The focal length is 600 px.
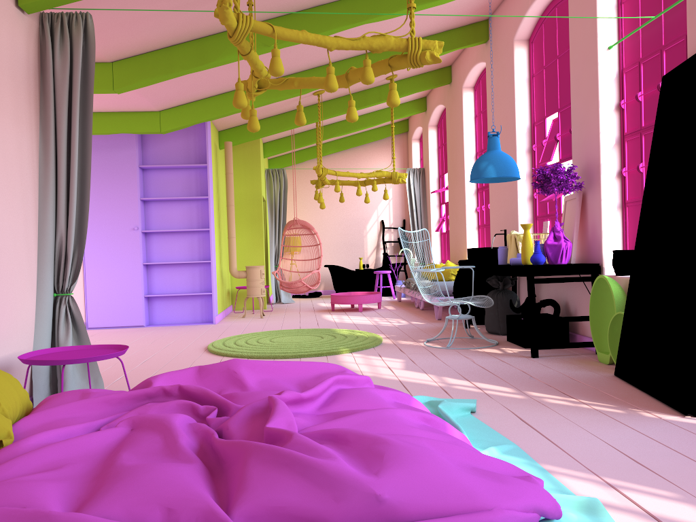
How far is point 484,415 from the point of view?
3.54 metres

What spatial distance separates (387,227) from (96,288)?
24.5ft

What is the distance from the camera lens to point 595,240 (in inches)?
217

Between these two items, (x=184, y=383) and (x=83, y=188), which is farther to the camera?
(x=83, y=188)

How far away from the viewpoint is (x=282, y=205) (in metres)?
12.4

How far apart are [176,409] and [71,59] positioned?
125 inches

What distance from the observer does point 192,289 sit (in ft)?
29.7

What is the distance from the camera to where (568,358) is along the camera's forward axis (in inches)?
207

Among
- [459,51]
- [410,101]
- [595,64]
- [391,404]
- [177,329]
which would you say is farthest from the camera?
[410,101]

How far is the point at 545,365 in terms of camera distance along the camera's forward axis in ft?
16.3

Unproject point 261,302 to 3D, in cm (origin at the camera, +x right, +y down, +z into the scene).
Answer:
(-137, 54, 953)

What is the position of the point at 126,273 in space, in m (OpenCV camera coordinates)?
(-3.21, 0.08, 8.71)

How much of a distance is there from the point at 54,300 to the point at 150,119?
427 cm

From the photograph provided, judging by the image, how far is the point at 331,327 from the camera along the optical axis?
794 centimetres

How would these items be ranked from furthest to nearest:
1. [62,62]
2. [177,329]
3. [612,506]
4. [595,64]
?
[177,329] > [595,64] > [62,62] > [612,506]

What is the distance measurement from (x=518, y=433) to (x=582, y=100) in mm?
3736

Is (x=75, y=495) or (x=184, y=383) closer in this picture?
(x=75, y=495)

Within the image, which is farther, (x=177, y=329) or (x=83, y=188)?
(x=177, y=329)

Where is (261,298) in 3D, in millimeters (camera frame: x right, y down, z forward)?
(-1375, 488, 9561)

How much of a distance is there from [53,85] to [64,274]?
133 cm

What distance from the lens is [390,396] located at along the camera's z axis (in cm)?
275

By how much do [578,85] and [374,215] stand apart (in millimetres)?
8894

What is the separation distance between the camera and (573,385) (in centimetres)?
422
